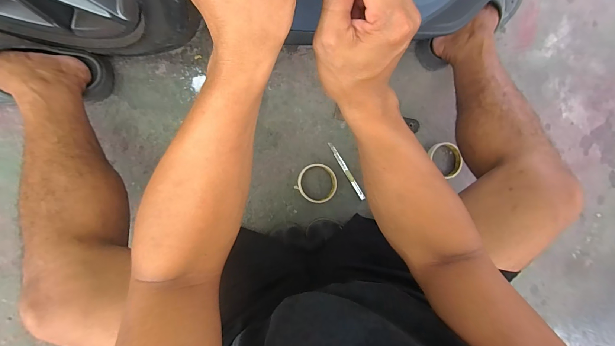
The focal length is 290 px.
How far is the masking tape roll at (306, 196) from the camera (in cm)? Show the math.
Endpoints: (293, 185), (337, 185)
Real size ≈ 9.6 cm
Size in pixels = 337 - 293 = 44 px
Depth = focal length × real size / size in pixels = 290 × 9.6 / 44 = 63.3 cm
